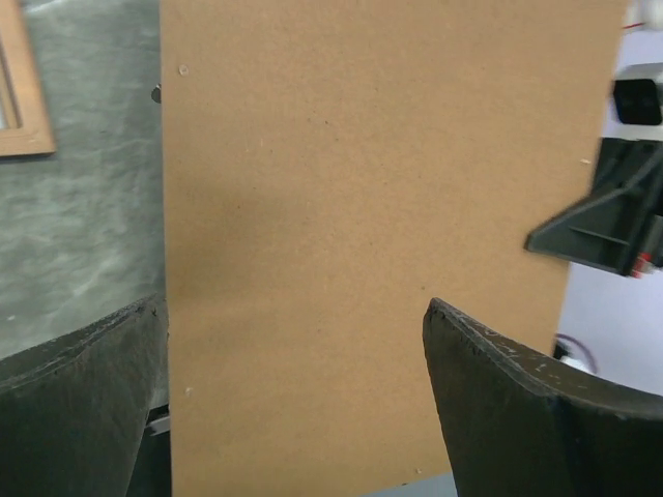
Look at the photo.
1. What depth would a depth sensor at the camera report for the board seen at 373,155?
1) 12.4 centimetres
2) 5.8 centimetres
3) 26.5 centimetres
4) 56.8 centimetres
3
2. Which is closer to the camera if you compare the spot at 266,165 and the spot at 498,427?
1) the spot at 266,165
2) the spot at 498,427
2
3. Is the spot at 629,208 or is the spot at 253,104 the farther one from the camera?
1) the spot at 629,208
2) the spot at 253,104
1
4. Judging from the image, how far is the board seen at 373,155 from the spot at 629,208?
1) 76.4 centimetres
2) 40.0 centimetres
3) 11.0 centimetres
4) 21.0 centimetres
4
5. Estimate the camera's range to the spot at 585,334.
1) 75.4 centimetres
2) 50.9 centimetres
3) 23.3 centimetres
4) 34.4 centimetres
1
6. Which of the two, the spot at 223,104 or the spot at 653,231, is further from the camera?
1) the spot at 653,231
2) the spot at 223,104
1
